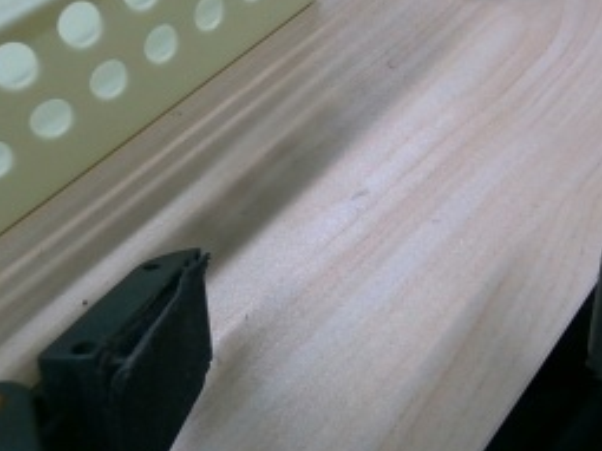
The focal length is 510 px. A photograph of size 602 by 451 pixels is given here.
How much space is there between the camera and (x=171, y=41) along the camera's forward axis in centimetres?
12.7

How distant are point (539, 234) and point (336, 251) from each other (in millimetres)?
50

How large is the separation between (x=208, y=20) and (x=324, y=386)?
3.64 inches

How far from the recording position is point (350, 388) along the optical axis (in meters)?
0.11

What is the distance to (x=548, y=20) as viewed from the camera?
0.15 m

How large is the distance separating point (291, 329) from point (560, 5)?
135 mm

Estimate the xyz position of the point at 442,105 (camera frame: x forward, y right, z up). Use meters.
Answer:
(0.141, 0.040, 0.034)

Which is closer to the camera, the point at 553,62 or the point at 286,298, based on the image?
the point at 286,298

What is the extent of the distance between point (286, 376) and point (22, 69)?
79mm

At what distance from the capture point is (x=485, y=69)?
0.481 feet

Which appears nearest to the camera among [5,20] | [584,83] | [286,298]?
[5,20]

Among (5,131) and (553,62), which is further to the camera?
(553,62)

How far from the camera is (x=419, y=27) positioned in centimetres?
15.6

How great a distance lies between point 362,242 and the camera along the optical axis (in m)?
0.12

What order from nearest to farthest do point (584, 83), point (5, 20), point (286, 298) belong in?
point (5, 20), point (286, 298), point (584, 83)

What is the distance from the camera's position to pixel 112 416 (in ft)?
0.21

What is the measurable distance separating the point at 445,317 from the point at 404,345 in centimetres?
1.1

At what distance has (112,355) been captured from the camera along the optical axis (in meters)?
0.07

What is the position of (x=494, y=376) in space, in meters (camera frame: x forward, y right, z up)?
(0.106, 0.042, -0.033)

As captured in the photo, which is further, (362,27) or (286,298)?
(362,27)

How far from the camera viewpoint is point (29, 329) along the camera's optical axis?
0.12 m

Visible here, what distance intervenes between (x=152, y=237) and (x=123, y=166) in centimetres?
2.3

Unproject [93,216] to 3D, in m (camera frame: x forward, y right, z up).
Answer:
(0.131, -0.050, 0.002)
